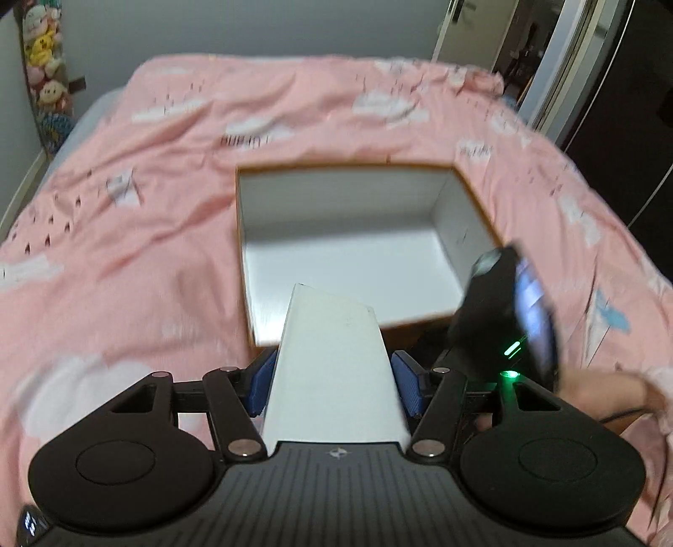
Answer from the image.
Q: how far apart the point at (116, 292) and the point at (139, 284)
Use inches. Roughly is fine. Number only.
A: 1
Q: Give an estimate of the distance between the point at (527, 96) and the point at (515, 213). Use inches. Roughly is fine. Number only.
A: 136
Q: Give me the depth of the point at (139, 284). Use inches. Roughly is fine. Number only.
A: 10
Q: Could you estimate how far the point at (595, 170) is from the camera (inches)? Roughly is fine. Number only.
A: 57
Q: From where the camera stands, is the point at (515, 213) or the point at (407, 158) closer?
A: point at (515, 213)
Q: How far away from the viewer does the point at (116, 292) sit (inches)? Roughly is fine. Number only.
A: 10
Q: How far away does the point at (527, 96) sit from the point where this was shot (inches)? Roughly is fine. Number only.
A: 104
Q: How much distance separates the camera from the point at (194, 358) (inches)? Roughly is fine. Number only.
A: 10
